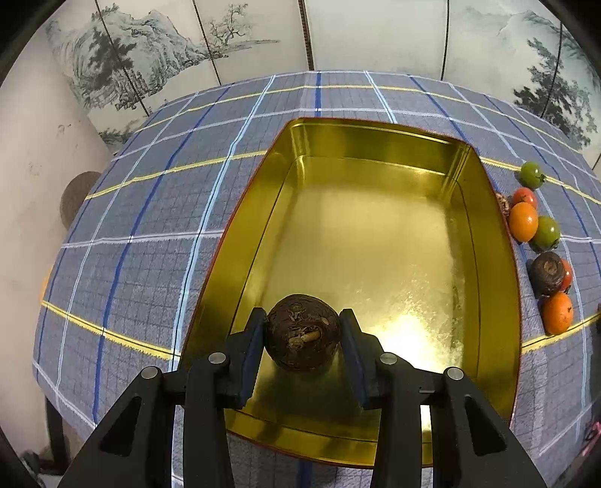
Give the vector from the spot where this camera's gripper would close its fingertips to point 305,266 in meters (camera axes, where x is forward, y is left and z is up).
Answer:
(0.037, -0.003, 0.026)

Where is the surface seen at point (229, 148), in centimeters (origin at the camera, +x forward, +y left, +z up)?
(26.4, 9.2, 13.6)

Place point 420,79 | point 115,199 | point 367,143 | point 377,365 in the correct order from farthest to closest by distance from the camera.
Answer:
point 420,79 > point 115,199 > point 367,143 > point 377,365

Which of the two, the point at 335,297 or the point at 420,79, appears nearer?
the point at 335,297

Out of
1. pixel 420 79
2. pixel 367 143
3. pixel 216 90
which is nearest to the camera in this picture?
pixel 367 143

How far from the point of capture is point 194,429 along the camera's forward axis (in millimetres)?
44

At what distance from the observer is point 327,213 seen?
0.188m

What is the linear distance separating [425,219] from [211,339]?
0.608 ft

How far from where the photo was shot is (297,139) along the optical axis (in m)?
0.200

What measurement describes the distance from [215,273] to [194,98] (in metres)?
0.534

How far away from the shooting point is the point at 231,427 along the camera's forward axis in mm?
114

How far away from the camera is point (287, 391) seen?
0.126 metres

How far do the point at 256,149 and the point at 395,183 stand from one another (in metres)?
0.162

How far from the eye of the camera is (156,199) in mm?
239

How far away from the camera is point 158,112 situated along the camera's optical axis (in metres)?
0.441

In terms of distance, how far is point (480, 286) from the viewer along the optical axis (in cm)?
13.9

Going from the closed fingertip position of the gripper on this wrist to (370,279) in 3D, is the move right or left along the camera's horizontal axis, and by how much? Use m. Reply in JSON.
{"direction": "right", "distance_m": 0.049}

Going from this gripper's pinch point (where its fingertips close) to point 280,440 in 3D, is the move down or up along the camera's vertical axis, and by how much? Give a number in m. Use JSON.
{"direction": "down", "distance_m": 0.082}

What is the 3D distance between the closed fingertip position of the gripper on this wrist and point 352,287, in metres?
0.045

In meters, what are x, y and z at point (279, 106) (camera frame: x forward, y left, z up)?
(0.311, 0.034, 0.234)

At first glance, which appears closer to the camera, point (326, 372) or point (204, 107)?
point (326, 372)

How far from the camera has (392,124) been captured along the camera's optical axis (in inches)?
6.64

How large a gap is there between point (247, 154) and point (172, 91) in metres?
1.102

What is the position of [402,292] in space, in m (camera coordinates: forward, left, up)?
(0.149, -0.071, -0.027)

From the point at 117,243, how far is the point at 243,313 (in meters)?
0.201

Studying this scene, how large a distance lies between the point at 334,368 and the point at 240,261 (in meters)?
0.093
